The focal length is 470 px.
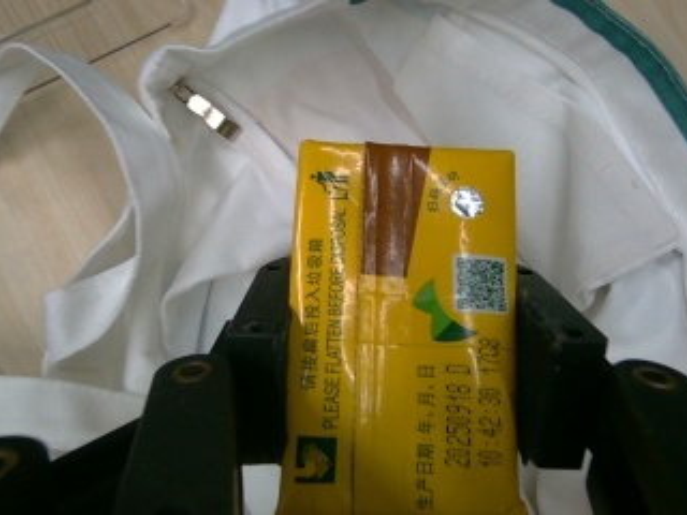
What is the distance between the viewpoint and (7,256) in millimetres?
216

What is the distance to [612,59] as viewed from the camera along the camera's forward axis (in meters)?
0.183

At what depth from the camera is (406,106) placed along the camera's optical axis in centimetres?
22.1

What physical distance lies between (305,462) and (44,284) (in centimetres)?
19.5

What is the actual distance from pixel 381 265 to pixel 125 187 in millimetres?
187

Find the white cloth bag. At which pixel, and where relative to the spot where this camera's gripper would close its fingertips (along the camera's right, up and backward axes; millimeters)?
(559, 129), offset (83, 62, -88)

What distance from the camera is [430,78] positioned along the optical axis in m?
0.207

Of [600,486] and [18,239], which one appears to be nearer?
[600,486]

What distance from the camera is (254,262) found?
191 millimetres

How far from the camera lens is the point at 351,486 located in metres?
0.072

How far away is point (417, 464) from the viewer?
0.072m

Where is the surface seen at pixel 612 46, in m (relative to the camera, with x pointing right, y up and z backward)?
(0.106, 0.083, -0.180)

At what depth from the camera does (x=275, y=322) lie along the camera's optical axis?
71 millimetres

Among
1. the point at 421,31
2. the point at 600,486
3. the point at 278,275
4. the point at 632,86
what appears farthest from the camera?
the point at 421,31

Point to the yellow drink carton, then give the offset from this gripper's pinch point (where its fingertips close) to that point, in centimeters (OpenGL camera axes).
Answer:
[402,322], offset (0.0, -0.4, 3.6)

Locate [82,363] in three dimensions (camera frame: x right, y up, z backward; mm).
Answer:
(-95, -39, -171)

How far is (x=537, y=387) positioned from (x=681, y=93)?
16.7cm

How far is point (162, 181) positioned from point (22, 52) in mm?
86

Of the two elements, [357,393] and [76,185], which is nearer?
[357,393]

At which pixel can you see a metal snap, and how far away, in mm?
[205, 108], 205 mm
